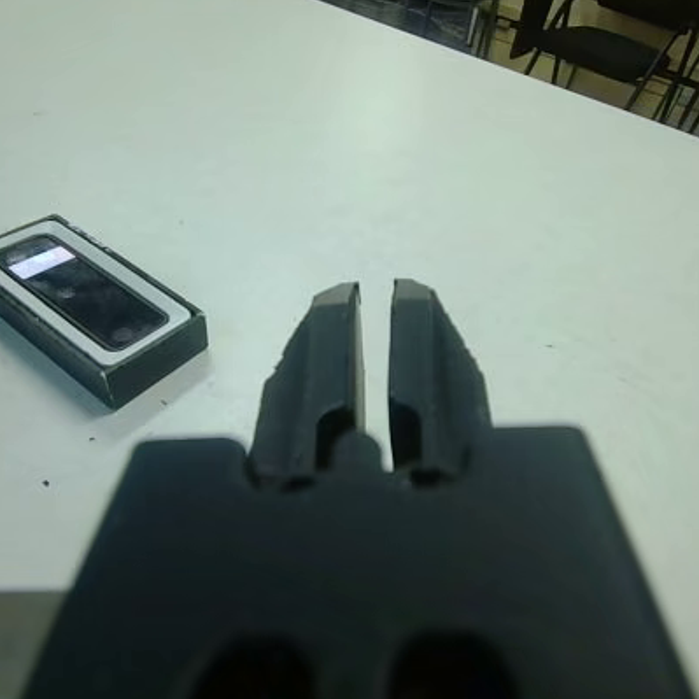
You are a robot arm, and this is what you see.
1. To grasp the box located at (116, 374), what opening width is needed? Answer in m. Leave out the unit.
0.052
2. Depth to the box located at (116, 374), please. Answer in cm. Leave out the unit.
19.9
